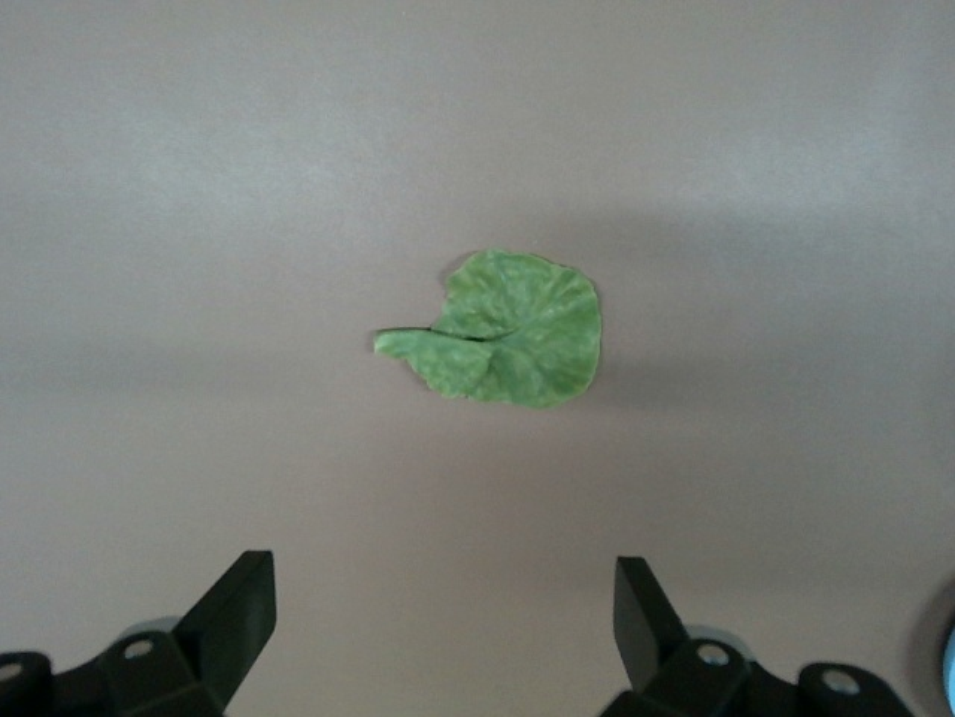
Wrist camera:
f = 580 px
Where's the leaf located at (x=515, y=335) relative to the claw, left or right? Right
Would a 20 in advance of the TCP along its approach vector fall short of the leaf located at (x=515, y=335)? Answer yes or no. No
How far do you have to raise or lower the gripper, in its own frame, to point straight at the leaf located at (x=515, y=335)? Up by 2.5 in
